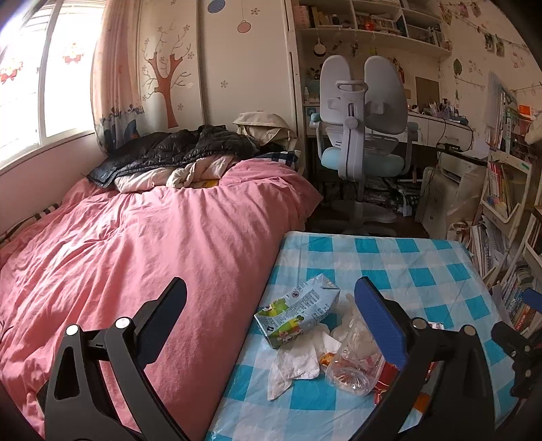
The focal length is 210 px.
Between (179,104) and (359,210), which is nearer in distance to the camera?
(359,210)

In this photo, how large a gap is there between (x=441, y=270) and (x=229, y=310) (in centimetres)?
44.7

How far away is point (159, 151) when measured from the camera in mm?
930

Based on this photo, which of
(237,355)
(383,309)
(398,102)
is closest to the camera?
(383,309)

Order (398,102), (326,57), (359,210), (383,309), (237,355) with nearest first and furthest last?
(383,309) → (237,355) → (398,102) → (359,210) → (326,57)

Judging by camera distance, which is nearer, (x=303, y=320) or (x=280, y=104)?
(x=303, y=320)

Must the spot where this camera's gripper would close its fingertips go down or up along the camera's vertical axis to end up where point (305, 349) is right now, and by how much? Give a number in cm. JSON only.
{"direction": "down", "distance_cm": 14.3}

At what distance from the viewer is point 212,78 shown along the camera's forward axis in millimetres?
1130

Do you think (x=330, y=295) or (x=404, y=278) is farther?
(x=404, y=278)

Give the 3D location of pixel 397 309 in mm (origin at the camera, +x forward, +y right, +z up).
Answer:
(76, 58, -40)

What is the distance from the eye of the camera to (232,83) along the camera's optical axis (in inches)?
44.12

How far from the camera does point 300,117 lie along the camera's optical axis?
110.0 cm

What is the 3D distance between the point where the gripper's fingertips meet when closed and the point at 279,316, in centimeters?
17.3

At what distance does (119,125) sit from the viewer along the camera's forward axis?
1044 mm

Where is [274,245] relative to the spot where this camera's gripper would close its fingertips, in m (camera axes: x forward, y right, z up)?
(0.336, 0.012, -0.019)

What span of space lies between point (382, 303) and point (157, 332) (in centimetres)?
10.4

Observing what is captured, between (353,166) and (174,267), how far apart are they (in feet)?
2.17

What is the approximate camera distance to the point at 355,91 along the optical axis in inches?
22.49

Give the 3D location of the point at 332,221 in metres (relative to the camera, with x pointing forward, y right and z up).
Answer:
(1.157, 0.358, -0.003)

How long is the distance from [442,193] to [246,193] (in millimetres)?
1114

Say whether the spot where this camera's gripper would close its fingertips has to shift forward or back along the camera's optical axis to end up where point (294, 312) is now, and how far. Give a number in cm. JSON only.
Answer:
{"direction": "forward", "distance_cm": 14.3}

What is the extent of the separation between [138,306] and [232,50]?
144.5cm

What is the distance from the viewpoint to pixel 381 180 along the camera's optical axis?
1.52 meters

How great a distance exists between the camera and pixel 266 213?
0.54m

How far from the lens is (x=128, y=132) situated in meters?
1.13

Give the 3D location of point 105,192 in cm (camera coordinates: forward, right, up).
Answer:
(83.0, -85.2, 14.9)

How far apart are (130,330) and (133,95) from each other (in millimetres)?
1667
